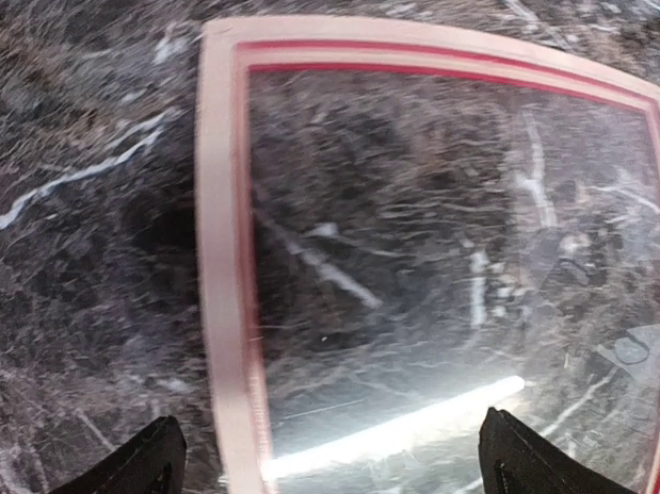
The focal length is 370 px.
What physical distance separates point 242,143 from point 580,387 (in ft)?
0.776

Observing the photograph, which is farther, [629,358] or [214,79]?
[629,358]

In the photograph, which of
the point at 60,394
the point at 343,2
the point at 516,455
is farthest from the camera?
the point at 343,2

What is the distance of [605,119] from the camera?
0.194m

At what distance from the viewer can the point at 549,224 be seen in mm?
180

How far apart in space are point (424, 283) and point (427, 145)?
0.068 meters

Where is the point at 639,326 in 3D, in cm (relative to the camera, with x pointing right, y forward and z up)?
(21.6, 18.8, -5.5)

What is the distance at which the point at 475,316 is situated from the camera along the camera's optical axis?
0.170 m

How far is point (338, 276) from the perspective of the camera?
0.534 feet

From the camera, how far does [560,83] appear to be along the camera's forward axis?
0.188 metres

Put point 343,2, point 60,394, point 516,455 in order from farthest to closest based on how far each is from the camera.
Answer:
point 343,2 → point 60,394 → point 516,455

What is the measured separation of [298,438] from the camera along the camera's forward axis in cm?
15.5

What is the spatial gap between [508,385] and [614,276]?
0.345 feet

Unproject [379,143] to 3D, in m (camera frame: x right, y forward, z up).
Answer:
(0.024, 0.170, 0.050)

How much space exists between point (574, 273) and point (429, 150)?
0.113 meters

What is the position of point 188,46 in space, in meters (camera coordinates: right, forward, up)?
(-0.073, 0.160, 0.104)

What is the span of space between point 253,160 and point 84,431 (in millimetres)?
162

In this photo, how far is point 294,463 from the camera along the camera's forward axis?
15.4 cm

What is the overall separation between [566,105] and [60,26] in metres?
0.321

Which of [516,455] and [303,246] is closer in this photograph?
[516,455]

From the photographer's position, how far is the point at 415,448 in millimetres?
162

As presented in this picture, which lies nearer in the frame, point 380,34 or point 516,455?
point 516,455

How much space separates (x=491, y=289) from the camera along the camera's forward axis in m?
0.172
